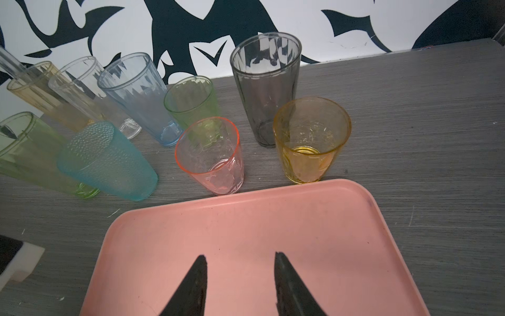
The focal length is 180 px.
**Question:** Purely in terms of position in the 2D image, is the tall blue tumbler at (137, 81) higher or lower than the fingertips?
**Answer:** higher

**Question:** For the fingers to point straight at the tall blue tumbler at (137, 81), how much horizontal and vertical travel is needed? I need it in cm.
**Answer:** 14.4 centimetres to the left; 6.7 centimetres up

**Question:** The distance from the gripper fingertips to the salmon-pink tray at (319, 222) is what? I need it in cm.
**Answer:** 17.2 centimetres

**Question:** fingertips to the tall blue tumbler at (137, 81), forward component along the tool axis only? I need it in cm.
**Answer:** 20.9 centimetres

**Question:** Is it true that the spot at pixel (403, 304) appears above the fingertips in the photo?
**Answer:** no

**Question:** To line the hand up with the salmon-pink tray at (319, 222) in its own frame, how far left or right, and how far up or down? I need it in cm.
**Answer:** 10.4 centimetres to the right; 8.4 centimetres down

